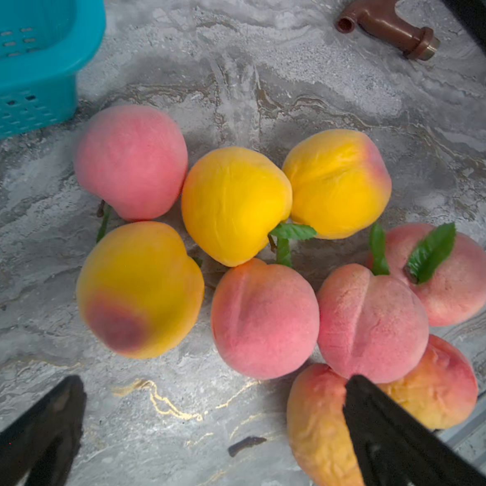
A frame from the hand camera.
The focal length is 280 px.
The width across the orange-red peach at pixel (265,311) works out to 0.070 metres.
